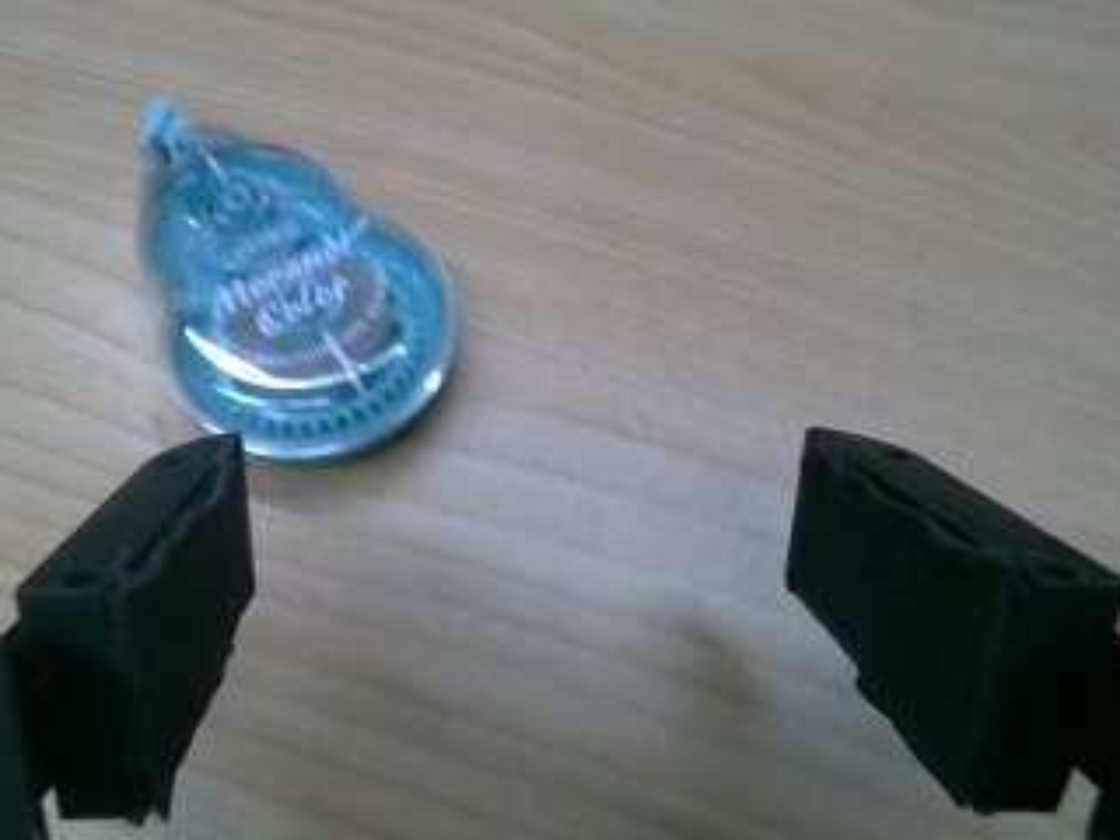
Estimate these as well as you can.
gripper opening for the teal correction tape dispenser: 0.050 meters
